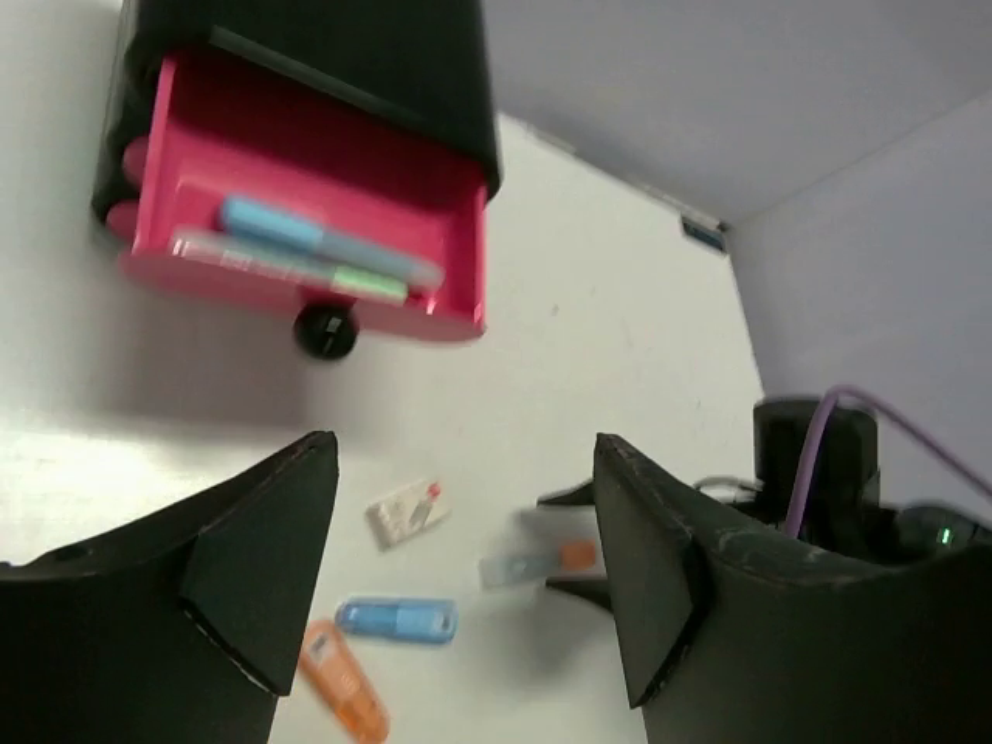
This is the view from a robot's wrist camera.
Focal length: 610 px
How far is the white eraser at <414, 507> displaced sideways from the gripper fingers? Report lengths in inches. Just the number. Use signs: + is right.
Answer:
-1.8
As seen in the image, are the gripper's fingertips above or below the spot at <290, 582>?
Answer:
above
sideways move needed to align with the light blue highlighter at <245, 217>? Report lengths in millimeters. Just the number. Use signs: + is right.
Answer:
-105
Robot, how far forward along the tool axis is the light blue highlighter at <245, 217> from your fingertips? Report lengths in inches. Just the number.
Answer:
5.9
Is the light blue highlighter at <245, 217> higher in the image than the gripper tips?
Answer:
yes
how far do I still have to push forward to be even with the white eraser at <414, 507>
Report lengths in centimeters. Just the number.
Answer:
12.0
